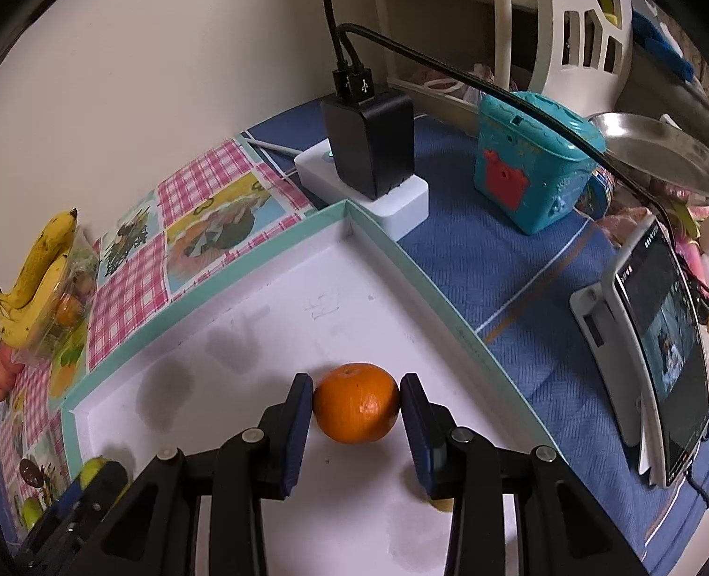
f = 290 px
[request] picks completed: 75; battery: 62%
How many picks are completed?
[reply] 75 picks are completed.
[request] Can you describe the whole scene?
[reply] A black two-fingered gripper holds a round orange fruit above a white tray with a pale green rim. Around the tray are a black USB charger on a white power block, a teal container with a lid, a propped-up device with a screen, and some bananas. The surface is covered partly by blue fabric and partly by a pink checked cloth with pictures.
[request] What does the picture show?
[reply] A robot gripper is holding an orange fruit over a white tray, with a charger, bananas and other household items nearby.
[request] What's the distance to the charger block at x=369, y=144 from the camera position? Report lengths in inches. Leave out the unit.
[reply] 5.6
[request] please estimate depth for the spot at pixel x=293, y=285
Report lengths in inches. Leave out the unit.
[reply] 7.1
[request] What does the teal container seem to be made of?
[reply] Plastic
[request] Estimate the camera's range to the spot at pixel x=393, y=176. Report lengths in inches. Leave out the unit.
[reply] 6.8
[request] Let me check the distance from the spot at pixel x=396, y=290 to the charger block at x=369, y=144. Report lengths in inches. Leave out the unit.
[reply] 3.3
